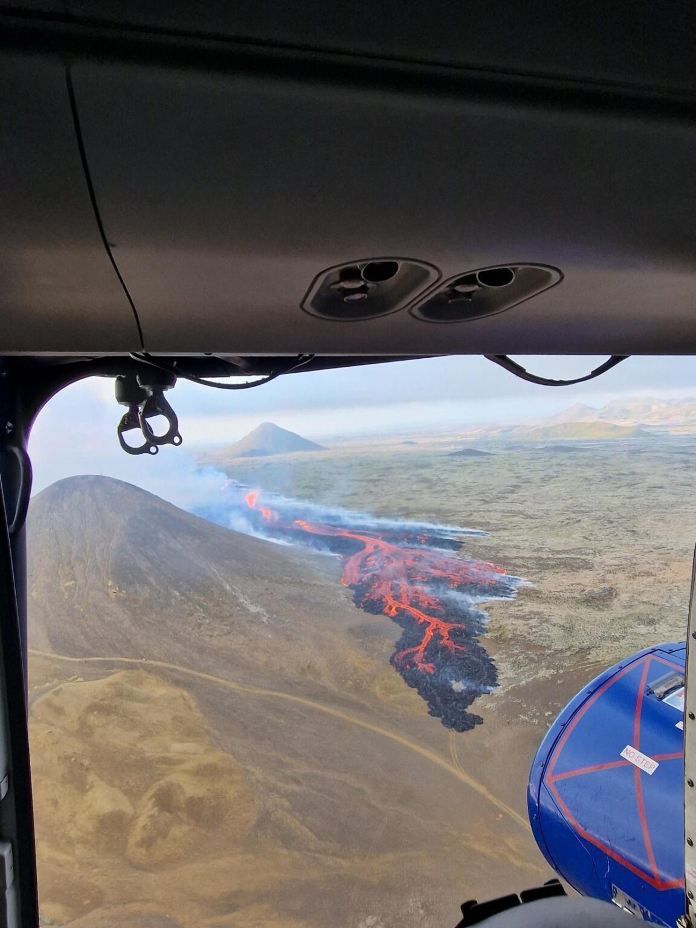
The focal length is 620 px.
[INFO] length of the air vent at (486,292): 12.8cm.
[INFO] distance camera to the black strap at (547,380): 69.6cm.
